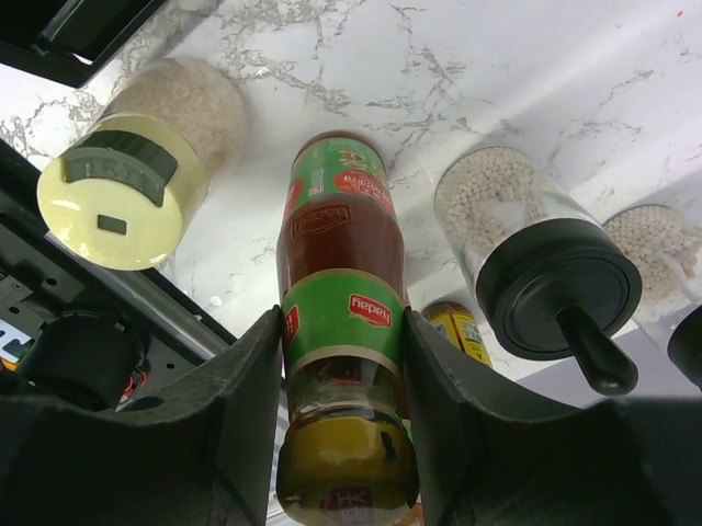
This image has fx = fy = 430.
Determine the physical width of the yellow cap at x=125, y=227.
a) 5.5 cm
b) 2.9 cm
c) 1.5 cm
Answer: a
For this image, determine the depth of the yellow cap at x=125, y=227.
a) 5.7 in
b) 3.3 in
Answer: a
